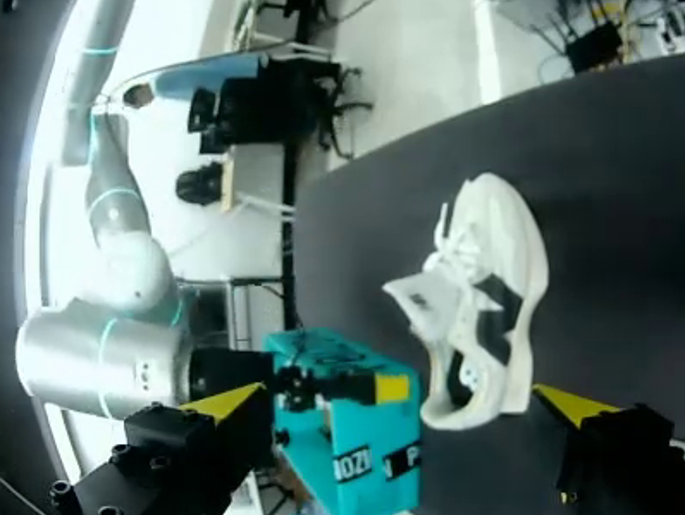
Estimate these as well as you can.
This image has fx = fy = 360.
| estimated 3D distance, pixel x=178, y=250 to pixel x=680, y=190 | 3.26 m |
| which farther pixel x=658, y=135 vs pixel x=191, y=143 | pixel x=191, y=143 |
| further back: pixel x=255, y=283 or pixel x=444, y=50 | pixel x=255, y=283 |
